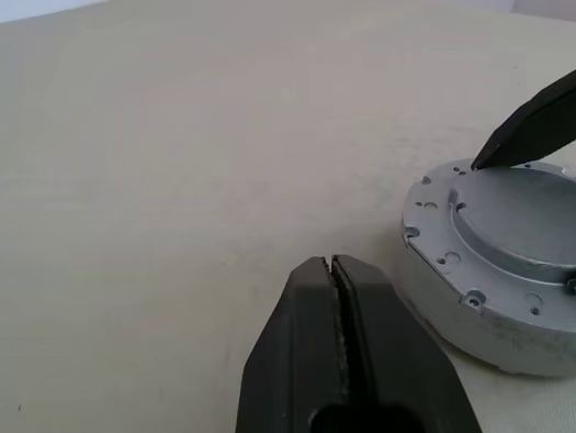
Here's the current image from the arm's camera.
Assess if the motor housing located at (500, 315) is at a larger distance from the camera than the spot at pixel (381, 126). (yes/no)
no
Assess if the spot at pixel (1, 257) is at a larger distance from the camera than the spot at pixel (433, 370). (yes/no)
yes
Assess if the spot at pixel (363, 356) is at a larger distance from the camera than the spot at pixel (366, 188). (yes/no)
no
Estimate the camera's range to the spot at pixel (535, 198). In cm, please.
16.4
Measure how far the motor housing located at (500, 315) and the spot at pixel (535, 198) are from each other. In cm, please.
5.5
